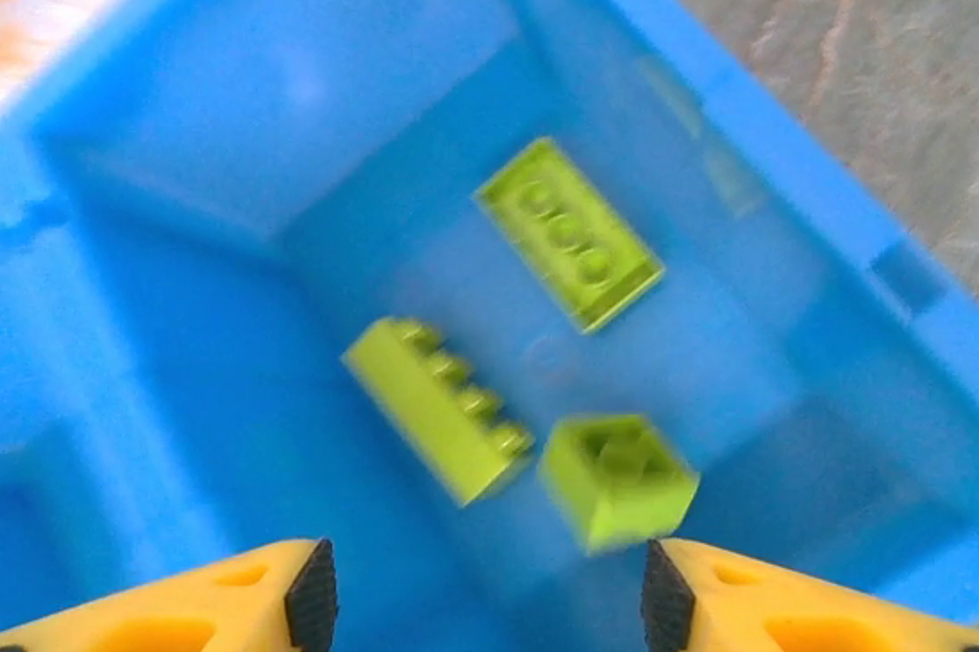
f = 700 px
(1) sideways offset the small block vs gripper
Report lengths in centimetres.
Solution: right by 3.6
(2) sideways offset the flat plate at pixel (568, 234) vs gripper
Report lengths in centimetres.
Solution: right by 2.8
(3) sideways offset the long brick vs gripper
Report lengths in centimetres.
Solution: left by 1.5
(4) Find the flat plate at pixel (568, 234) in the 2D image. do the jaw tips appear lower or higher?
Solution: lower
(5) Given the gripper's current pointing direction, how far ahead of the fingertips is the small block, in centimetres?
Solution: 8.2
